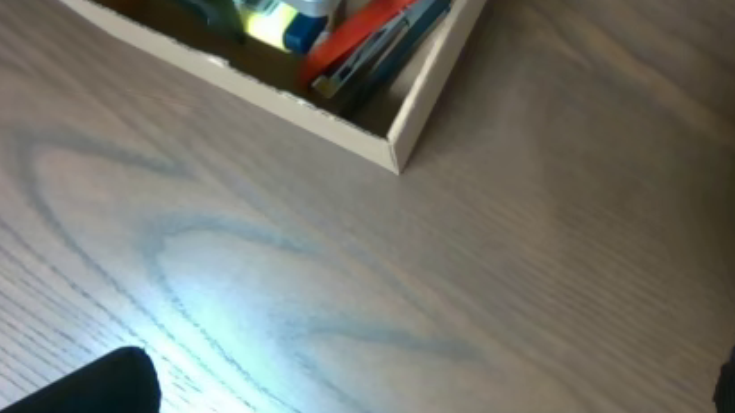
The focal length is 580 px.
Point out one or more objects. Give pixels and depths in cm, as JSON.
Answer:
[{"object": "container", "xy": [413, 101], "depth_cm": 24.0}]

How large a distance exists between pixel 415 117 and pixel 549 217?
115 mm

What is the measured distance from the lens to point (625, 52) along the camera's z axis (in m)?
0.333

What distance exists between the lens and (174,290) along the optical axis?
0.345m

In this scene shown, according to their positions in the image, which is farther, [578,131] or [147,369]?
[578,131]

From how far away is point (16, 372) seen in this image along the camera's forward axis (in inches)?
13.72

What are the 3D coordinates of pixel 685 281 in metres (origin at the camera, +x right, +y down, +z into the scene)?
(0.185, 0.044, 0.321)

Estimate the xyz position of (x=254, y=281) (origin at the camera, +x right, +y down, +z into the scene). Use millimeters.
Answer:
(-63, 42, 341)

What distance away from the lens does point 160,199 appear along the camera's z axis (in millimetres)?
349

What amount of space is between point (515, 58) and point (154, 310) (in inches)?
10.05

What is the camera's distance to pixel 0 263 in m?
0.354

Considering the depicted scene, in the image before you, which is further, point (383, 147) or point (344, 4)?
point (344, 4)

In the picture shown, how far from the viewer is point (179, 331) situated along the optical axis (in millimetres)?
343

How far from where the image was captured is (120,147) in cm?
35.3

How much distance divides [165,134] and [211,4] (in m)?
0.153

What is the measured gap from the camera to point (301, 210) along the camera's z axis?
342mm

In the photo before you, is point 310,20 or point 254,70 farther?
point 254,70

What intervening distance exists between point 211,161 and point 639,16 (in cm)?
27.1
